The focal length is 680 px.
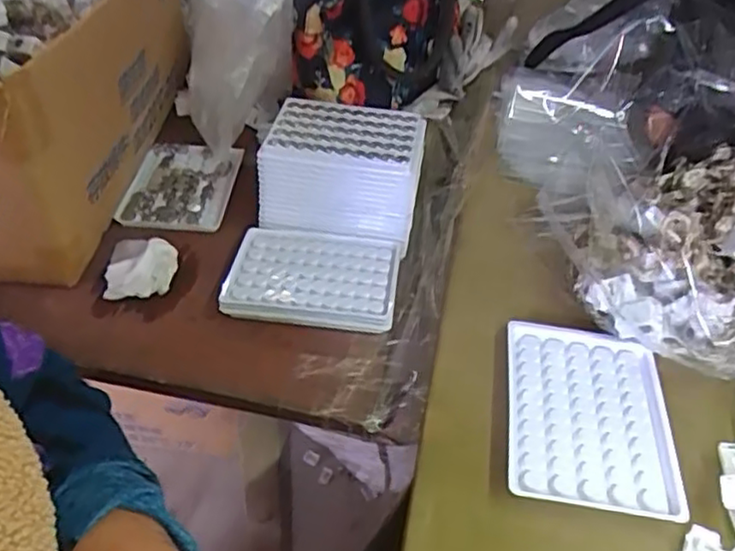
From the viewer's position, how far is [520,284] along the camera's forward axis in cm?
49.8

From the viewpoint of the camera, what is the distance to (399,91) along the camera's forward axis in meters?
0.70

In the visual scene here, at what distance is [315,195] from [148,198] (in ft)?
0.55

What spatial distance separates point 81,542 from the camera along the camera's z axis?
287mm

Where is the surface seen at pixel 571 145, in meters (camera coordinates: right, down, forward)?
(0.183, -0.116, 0.614)

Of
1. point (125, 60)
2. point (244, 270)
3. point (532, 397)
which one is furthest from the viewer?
point (125, 60)

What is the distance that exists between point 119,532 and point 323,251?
30.1cm

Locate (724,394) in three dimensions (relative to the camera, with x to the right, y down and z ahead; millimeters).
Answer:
(229, 77, 440)

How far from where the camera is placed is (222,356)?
49.6 centimetres

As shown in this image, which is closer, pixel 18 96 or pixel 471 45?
pixel 18 96

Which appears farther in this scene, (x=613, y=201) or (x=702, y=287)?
(x=613, y=201)

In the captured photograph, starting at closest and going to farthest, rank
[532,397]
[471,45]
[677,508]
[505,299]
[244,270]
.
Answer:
[677,508]
[532,397]
[505,299]
[244,270]
[471,45]

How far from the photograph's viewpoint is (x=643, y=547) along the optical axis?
0.36m

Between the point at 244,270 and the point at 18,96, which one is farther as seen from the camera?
the point at 244,270

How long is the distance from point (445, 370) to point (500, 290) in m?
0.09

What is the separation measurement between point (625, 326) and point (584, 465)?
9.5 cm

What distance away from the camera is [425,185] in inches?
25.60

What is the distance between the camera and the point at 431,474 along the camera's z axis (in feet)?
1.25

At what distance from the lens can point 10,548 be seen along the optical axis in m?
0.25

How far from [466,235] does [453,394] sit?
6.31 inches

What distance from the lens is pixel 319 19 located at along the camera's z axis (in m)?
0.58

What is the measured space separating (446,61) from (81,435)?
0.55 meters

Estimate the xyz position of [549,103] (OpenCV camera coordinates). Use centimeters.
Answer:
(17.2, -16.3, 64.6)
